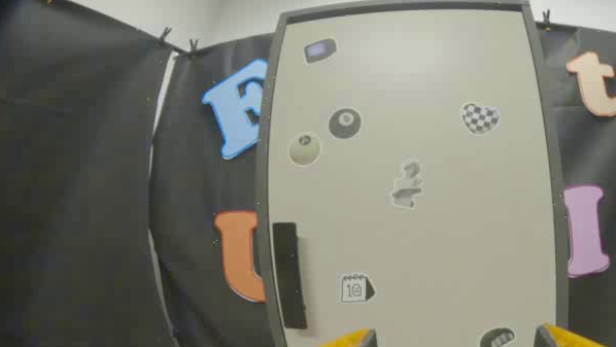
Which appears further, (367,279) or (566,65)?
(566,65)

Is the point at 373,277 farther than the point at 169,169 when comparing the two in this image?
No

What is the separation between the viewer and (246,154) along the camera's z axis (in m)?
1.208

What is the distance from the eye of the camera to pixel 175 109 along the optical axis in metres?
1.335

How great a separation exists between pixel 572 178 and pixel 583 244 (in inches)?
9.68

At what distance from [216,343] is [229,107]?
39.60 inches

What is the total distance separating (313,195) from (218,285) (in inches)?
33.91

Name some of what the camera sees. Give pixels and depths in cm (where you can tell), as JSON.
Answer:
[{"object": "dark vertical handle", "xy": [289, 275]}, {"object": "shoe cabinet", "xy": [414, 238], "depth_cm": 39.2}]

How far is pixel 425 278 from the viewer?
37.7 centimetres

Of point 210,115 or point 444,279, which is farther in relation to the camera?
point 210,115

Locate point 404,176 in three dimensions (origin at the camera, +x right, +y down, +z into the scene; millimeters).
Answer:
(122, 4, 411)

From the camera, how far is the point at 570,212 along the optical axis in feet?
2.462

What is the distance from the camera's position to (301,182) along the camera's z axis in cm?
45.9

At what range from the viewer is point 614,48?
29.66 inches

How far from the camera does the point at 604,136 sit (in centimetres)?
73.8

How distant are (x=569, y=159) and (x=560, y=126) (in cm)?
12.8

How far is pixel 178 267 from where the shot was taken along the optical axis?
1.162 meters

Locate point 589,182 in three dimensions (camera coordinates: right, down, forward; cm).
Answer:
(83.7, 1.6, 73.9)
